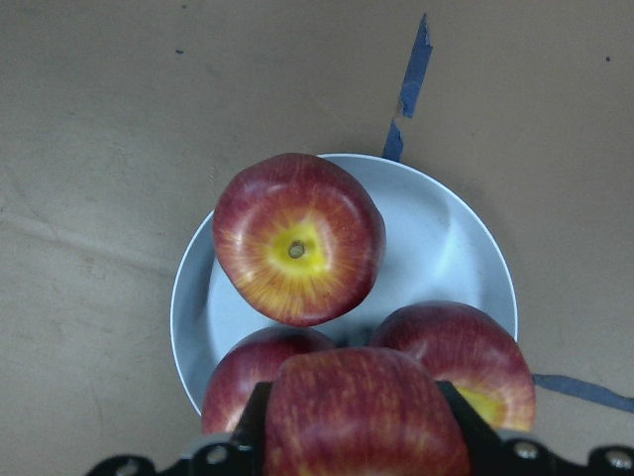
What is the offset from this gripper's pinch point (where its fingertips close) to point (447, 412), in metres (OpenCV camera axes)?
(0.024, -0.009, -0.032)

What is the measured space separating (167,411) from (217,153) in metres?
0.157

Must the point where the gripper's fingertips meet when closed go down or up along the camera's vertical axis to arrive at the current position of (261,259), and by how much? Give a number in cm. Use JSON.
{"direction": "up", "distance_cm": 5.0}

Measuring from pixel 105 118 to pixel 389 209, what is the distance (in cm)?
16.7

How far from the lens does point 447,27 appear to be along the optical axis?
0.240m

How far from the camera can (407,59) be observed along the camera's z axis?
9.59 inches

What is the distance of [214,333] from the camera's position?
265mm

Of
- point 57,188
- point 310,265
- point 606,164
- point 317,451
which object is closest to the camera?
point 317,451

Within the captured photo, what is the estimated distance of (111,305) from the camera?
10.69 inches

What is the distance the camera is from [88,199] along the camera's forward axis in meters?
0.265

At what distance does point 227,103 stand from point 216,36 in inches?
1.42

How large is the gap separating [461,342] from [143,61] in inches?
8.63

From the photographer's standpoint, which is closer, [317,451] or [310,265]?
[317,451]

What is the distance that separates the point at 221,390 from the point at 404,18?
20.9 centimetres

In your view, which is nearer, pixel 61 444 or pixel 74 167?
pixel 74 167

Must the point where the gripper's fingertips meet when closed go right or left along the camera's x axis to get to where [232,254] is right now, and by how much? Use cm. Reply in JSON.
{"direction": "left", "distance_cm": 4.8}

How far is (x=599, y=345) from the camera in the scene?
0.835 feet

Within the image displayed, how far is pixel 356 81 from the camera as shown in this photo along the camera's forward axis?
24.7 cm

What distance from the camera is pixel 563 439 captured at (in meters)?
0.263

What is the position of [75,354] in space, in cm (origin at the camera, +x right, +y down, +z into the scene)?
(-14.6, 6.9, 27.7)

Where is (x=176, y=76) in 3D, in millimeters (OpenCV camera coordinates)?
(-78, -90, 253)

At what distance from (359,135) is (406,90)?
0.034m

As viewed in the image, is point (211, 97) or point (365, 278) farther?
point (211, 97)

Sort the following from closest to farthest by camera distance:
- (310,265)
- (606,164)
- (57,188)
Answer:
(310,265) → (606,164) → (57,188)

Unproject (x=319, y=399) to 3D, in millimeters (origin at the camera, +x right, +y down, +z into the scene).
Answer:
(0, 45, 130)

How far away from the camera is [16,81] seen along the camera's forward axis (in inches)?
10.22

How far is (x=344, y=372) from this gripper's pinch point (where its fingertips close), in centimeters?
2.8
